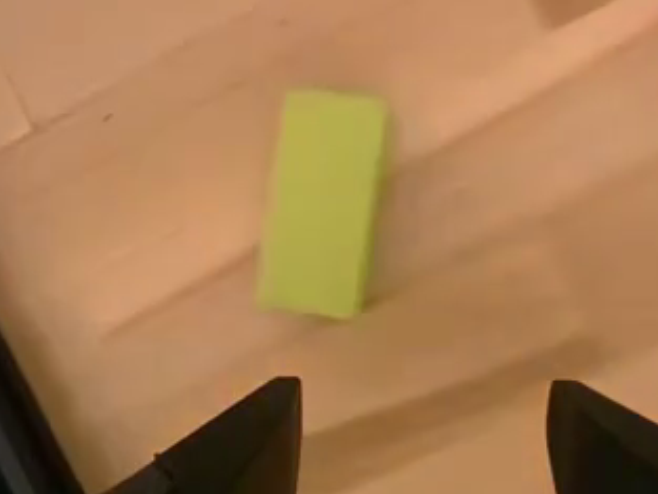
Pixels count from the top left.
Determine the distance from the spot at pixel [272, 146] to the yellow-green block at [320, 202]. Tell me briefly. Straight line: 2.6 cm.
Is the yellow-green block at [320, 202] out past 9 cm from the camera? yes
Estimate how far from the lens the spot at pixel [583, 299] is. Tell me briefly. 19.6 cm.
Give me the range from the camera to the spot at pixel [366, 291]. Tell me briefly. Close to 20.3 cm.
